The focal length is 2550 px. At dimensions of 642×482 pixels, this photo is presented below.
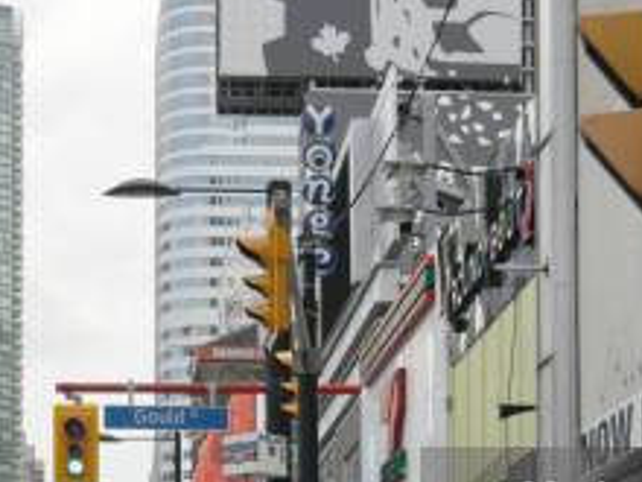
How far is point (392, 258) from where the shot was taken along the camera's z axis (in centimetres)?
5267

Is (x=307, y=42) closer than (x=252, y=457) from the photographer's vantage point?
No

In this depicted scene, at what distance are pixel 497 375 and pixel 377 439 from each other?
19.2 m

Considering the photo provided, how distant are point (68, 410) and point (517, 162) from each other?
6.84 m

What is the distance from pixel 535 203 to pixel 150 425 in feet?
18.4

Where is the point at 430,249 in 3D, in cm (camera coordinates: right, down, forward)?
(195, 16, 4562)

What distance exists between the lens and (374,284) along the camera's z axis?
5492 centimetres

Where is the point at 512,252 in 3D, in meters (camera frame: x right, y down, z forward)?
(2.51, 0.16, 33.59)

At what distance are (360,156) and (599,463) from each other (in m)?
31.7

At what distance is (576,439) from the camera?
3034 cm

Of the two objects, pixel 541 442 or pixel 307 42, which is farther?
pixel 307 42

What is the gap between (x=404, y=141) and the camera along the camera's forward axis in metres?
48.3

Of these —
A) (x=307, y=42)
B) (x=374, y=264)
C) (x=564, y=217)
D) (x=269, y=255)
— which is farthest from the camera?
(x=307, y=42)

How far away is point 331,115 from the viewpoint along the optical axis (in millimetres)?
68887

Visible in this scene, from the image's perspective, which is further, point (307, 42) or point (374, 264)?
point (307, 42)

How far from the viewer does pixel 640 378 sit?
26568mm

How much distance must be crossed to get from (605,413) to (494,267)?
5843 millimetres

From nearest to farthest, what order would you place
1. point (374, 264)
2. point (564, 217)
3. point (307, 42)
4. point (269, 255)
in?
point (269, 255), point (564, 217), point (374, 264), point (307, 42)

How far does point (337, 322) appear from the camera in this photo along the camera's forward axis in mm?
67058

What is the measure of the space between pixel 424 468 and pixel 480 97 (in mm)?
10364

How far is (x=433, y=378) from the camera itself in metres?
44.3

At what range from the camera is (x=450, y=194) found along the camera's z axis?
47.2 m

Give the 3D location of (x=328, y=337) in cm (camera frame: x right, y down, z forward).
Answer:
(20, 265, 7016)
